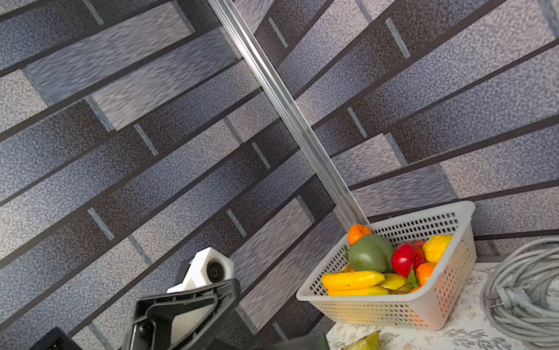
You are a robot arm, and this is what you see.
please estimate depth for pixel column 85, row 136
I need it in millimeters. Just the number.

671

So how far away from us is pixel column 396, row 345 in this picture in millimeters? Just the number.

604

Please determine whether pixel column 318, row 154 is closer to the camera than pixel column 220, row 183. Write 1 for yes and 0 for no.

0

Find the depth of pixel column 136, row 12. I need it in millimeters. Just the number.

780

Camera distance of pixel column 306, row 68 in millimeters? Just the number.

818

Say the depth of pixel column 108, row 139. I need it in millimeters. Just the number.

691

